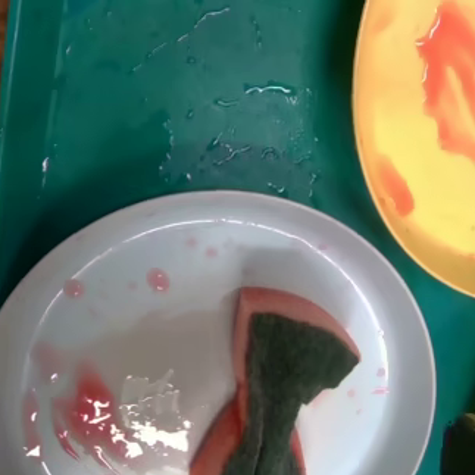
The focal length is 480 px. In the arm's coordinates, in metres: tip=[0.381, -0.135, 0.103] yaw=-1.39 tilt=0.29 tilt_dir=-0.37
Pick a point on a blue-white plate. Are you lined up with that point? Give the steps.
Blue-white plate: pixel (113, 293)
Going straight down, the gripper lands at: (177, 295)
Gap right in the picture ≈ -0.026 m
Gap up in the picture ≈ 0.002 m
Picture right, in the arm's axes = (cos(yaw), sin(yaw)) = (cos(-1.39), sin(-1.39)) = (0.180, -0.984)
Picture up, in the arm's axes = (-sin(yaw), cos(yaw)) = (0.984, 0.180)
Move = gap right × picture right + gap up × picture up = -0.026 × (0.180, -0.984) + 0.002 × (0.984, 0.180) = (-0.003, 0.026) m
Goal = tip + move = (0.381, -0.135) + (-0.003, 0.026) = (0.378, -0.109) m
Distance to move = √((-0.003)² + 0.026²) = 0.026 m
Lined up (within 0.02 m)? 0.026 ≥ 0.02, so no
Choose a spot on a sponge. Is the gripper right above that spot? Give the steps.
Sponge: pixel (275, 413)
Going straight down, the gripper lands at: (177, 295)
Gap right in the picture ≈ 0.034 m
Gap up in the picture ≈ -0.040 m
Picture right, in the arm's axes = (cos(yaw), sin(yaw)) = (cos(-1.39), sin(-1.39)) = (0.180, -0.984)
Picture up, in the arm's axes = (-sin(yaw), cos(yaw)) = (0.984, 0.180)
Move = gap right × picture right + gap up × picture up = 0.034 × (0.180, -0.984) + (-0.040) × (0.984, 0.180) = (-0.033, -0.041) m
Goal = tip + move = (0.381, -0.135) + (-0.033, -0.041) = (0.348, -0.176) m
Distance to move = √((-0.033)² + (-0.041)²) = 0.053 m
Lined up (within 0.02 m)? 0.053 ≥ 0.02, so no
